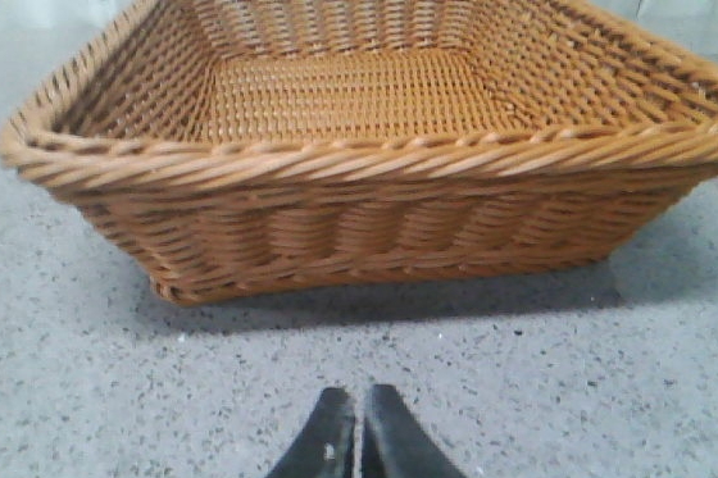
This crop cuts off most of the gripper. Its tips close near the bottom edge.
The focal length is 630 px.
[request] Robot, how far forward along the gripper's pointing direction is the brown basket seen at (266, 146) from your fingertips? Roughly is fine. Reply in plain English.
[reply] In the pointing direction, the distance still to close between the jaws and the brown basket is 81 mm.
[request] How far must the end effector travel sideways and vertically to aim directly at the brown basket? Roughly is fine. Reply in plain English.
[reply] To point right at the brown basket, I need to shift 23 mm to the left and 45 mm up.
